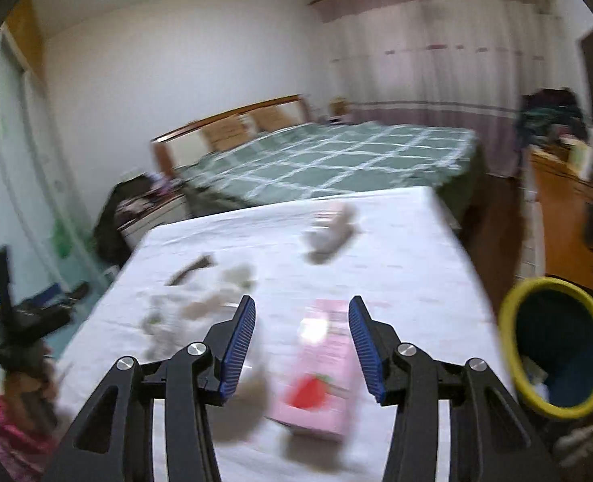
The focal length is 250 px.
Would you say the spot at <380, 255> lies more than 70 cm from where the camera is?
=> No.
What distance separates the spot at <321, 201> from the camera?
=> It's 44.7 cm away.
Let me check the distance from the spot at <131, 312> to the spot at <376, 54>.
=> About 336.4 cm.
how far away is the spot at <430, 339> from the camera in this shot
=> Somewhere near 19.6 cm.
